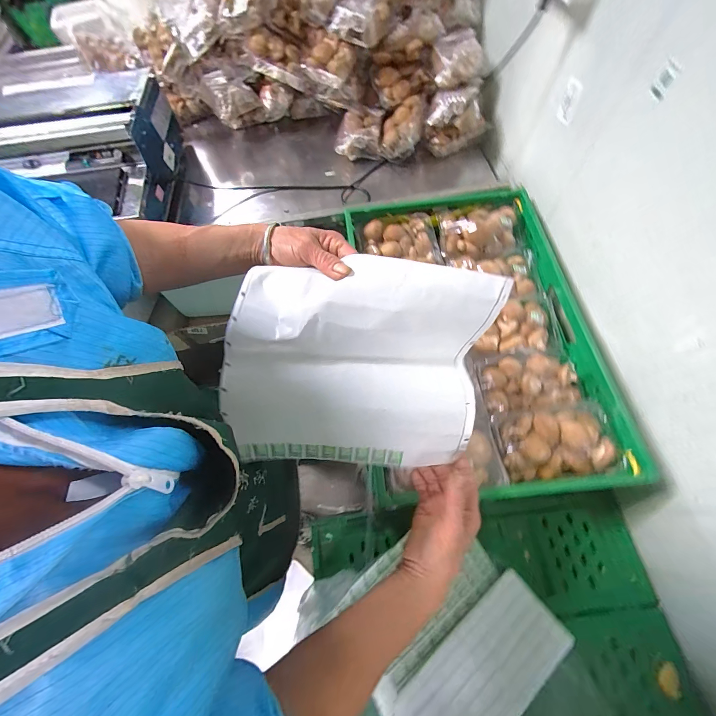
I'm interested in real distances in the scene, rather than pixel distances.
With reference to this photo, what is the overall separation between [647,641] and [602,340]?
50.3cm

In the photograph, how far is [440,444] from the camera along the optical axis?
0.369 metres

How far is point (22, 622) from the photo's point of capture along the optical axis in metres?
0.136

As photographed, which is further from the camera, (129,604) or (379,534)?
(379,534)

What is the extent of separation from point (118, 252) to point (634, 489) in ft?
2.744

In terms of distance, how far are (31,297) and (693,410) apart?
0.704 meters

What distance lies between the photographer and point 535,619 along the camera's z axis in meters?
0.519

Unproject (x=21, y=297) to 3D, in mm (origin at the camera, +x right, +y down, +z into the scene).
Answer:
(-182, -33, 171)

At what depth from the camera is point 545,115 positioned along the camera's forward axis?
631 millimetres

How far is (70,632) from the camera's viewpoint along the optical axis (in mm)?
153

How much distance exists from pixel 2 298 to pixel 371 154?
831 millimetres

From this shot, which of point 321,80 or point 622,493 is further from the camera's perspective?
point 321,80

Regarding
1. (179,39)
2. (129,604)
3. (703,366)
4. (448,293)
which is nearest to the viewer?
(129,604)

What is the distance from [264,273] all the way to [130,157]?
2.122 ft

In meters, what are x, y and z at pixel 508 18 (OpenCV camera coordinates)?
(0.405, -0.915, 0.852)

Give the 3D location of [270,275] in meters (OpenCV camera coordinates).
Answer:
(-0.094, -0.088, 0.338)

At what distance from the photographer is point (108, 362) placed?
0.225 m

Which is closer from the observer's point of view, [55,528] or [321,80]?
[55,528]

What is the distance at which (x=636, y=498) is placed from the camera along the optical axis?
555 mm

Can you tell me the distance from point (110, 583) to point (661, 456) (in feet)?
2.262

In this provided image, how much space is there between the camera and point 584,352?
0.565m

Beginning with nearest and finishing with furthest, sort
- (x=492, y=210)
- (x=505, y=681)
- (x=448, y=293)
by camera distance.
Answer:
(x=448, y=293), (x=505, y=681), (x=492, y=210)

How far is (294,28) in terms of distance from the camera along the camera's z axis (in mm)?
754
